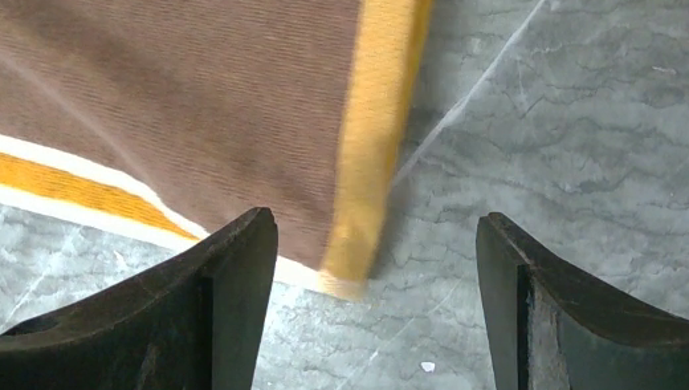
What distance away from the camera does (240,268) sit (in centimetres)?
12.0

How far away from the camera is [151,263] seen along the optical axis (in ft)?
0.70

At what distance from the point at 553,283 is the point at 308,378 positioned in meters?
0.13

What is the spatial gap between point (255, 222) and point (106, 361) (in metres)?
0.07

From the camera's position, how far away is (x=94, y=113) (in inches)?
8.04

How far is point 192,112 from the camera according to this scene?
0.644 ft

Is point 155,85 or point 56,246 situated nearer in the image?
point 155,85

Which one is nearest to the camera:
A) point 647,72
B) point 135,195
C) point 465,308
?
point 647,72

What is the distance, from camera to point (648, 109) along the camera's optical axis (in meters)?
0.16

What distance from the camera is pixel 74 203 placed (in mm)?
217

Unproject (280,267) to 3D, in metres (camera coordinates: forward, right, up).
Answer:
(0.196, -0.021, -0.024)

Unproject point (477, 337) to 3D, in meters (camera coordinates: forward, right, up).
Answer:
(0.185, 0.043, -0.046)

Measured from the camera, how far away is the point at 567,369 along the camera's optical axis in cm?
6.9

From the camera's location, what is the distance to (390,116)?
17.9cm

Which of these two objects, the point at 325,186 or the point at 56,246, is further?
the point at 56,246

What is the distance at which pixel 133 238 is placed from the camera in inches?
8.46

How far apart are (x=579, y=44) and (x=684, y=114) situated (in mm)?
37

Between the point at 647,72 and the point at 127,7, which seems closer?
the point at 647,72

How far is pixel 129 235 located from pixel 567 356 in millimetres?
179

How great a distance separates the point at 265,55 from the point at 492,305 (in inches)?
4.44

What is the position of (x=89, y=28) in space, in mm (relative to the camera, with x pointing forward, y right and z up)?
(207, -89, 59)

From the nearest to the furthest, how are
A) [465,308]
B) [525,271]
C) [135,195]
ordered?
[525,271]
[465,308]
[135,195]

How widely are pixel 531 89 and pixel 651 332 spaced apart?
0.12 m
